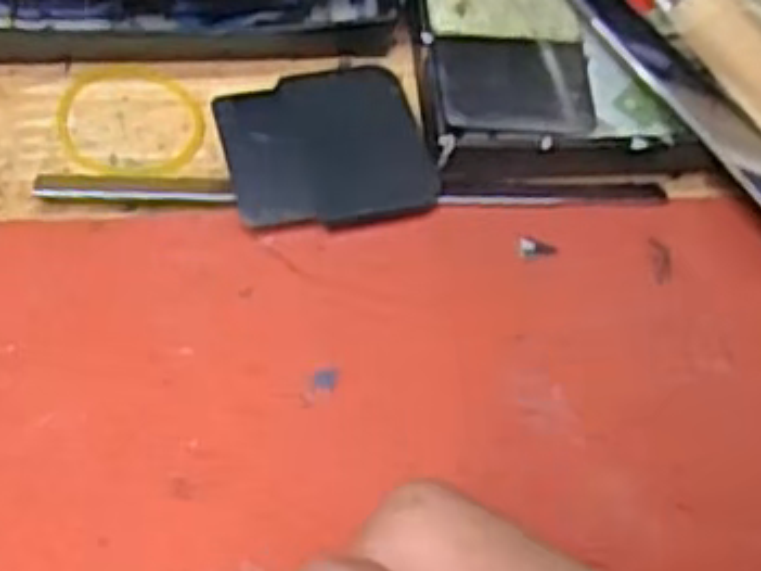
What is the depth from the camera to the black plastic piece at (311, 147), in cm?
25.3
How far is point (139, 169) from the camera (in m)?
0.257
